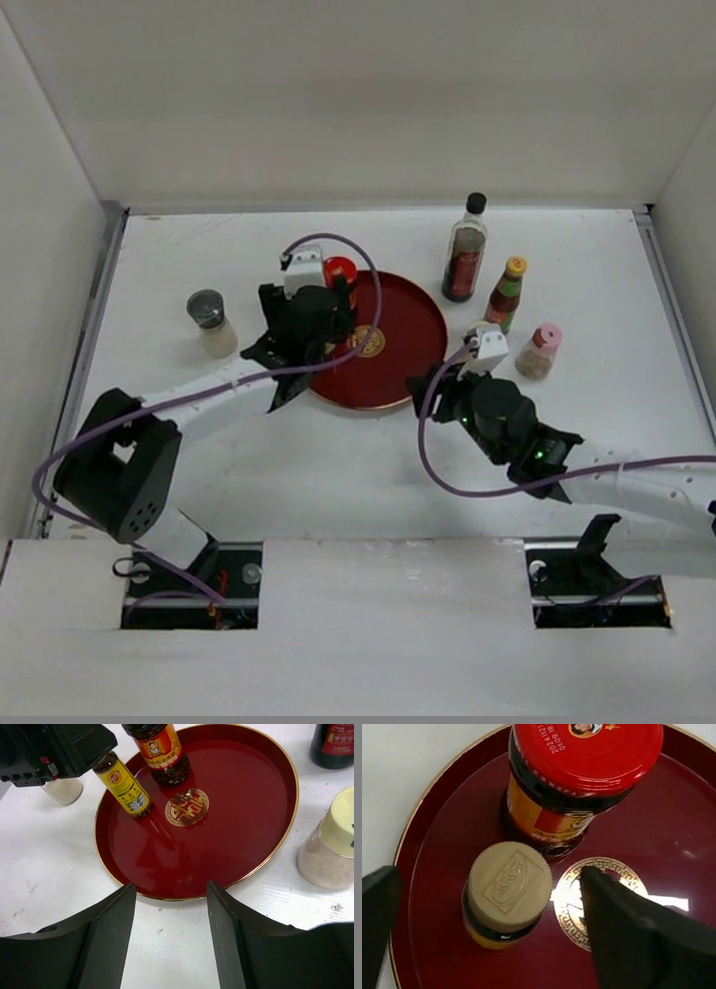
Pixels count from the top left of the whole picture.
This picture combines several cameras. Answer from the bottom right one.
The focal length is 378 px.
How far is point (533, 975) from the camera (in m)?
0.26
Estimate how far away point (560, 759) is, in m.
0.16
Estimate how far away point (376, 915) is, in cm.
11.8
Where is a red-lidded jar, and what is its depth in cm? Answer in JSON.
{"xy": [585, 726], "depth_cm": 16.2}
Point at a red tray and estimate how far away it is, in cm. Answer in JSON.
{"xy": [701, 887], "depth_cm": 28.5}
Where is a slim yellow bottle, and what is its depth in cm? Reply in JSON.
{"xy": [505, 890], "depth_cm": 12.3}
